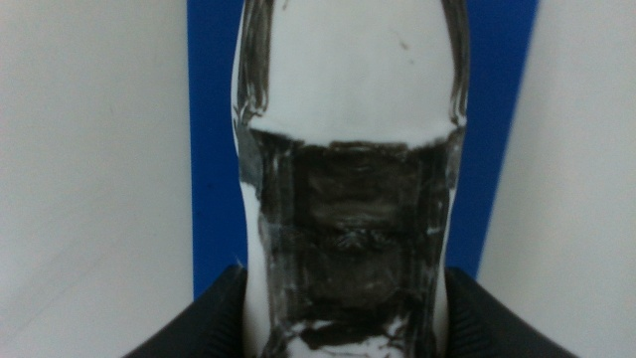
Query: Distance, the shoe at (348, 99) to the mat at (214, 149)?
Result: They're about 7.5 centimeters apart.
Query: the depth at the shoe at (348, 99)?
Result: Maybe 7.9 centimeters.
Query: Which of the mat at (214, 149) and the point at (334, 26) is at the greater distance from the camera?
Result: Farther: the mat at (214, 149)
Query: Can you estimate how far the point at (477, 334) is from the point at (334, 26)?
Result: My estimate is 6.6 centimeters.
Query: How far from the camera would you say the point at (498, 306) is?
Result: I'd estimate 9.4 centimeters.
